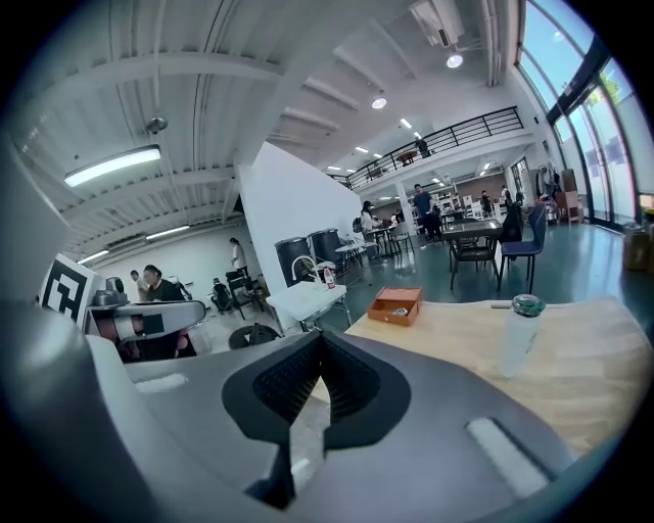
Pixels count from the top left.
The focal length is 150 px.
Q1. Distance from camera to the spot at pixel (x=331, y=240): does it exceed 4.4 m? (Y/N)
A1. N.

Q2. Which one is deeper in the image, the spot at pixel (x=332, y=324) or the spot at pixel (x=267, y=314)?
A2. spot at pixel (x=267, y=314)

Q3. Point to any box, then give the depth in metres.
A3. (x=395, y=305), 0.8 m

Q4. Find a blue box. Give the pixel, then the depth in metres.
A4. No blue box in view.

